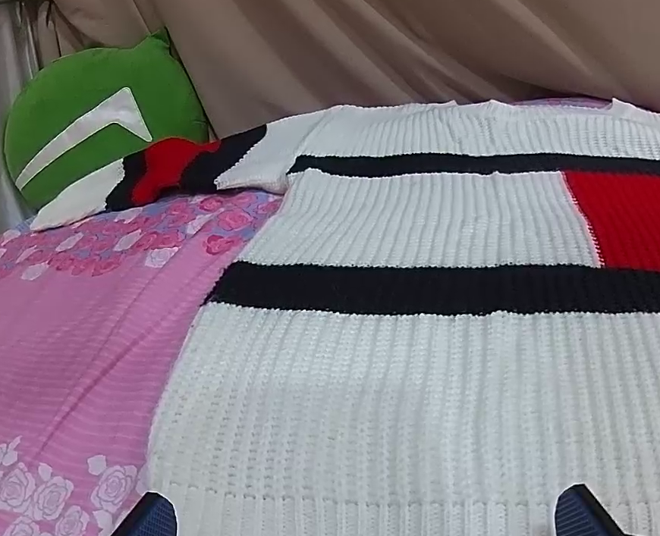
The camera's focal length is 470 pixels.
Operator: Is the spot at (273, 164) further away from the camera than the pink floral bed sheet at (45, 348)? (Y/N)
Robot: Y
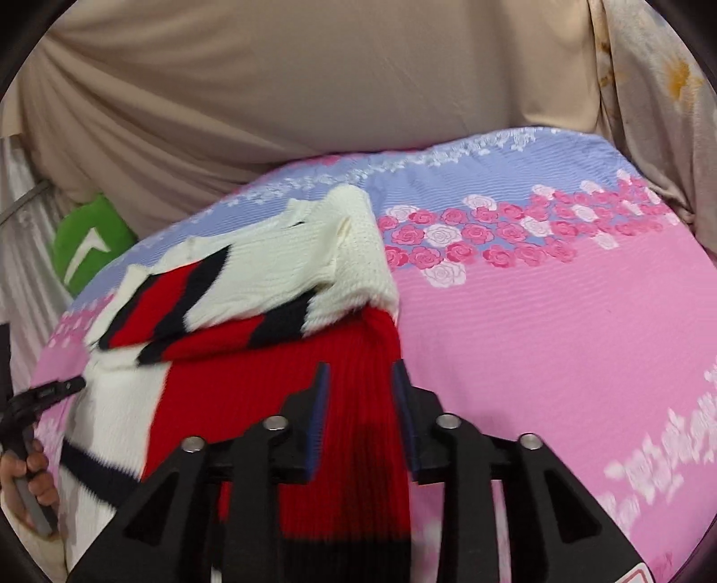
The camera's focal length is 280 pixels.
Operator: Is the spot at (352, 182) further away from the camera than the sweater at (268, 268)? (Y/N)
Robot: Y
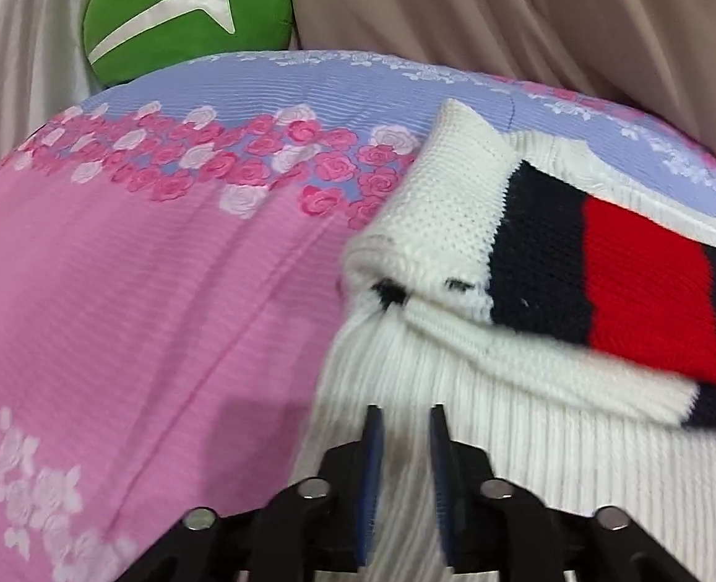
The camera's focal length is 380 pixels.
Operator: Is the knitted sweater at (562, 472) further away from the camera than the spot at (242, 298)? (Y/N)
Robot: N
